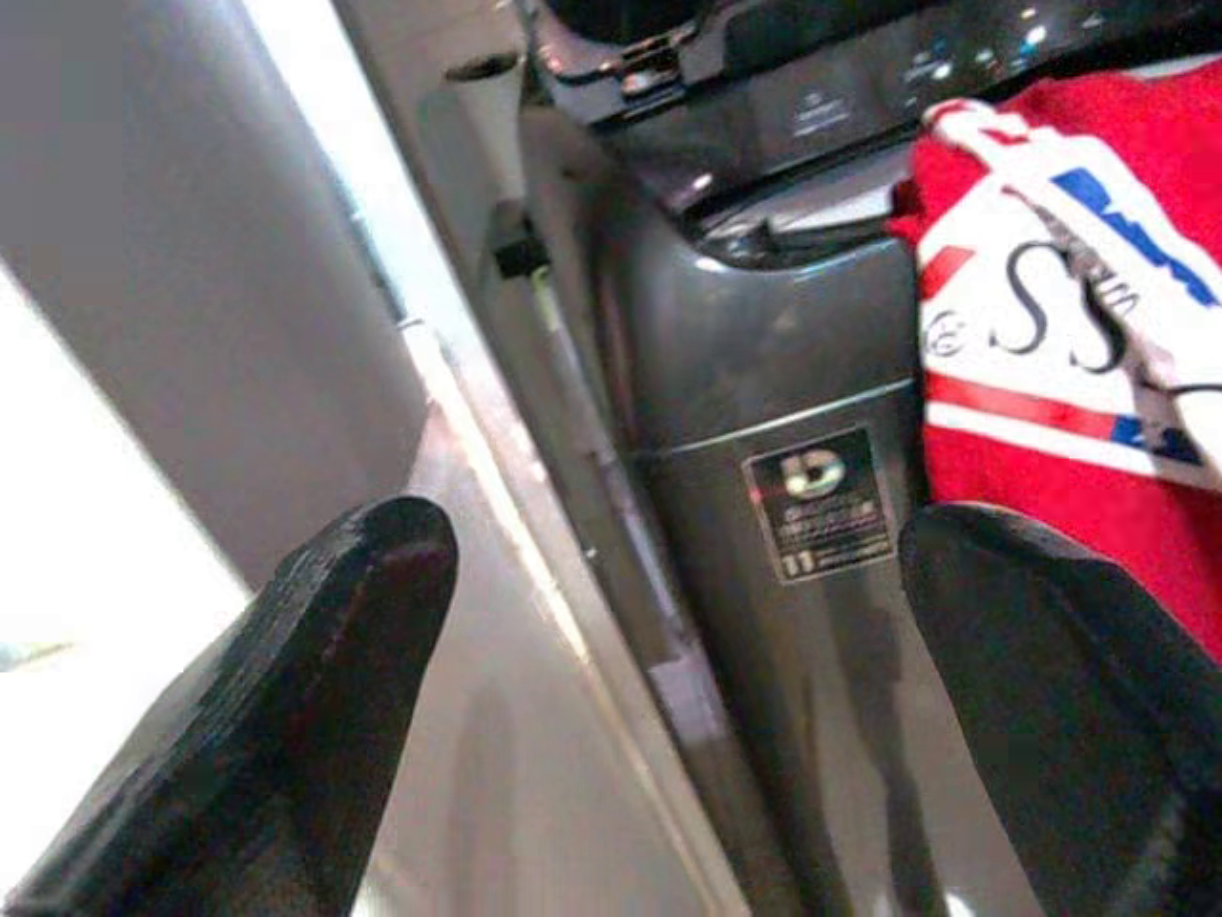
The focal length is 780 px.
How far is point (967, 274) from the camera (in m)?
0.28
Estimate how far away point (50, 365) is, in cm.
11.0
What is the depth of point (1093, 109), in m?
0.27
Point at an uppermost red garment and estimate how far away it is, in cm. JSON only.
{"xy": [1045, 425], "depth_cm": 28.5}
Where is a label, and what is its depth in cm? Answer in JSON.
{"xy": [816, 495], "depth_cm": 33.5}
